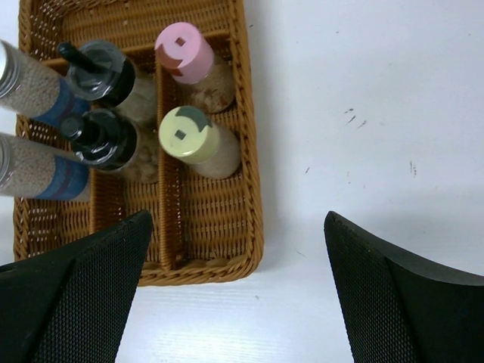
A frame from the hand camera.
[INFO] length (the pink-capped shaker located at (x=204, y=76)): 0.111 meters
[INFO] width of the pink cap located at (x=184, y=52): 0.045 meters
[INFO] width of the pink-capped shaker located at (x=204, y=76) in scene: 0.047 meters
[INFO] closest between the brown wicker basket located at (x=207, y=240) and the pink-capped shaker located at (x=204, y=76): the pink-capped shaker
